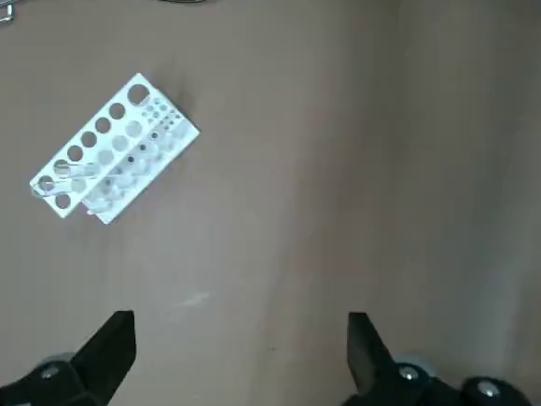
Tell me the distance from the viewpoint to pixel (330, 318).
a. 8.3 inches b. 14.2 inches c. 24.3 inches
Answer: c.
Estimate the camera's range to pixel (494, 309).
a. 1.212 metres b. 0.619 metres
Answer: b.
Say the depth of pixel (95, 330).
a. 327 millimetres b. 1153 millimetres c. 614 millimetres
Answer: c.
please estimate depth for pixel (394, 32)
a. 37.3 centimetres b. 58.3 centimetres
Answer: b.
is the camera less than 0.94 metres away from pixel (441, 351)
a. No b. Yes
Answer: b.
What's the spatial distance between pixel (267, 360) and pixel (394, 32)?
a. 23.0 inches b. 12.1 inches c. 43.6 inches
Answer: a.
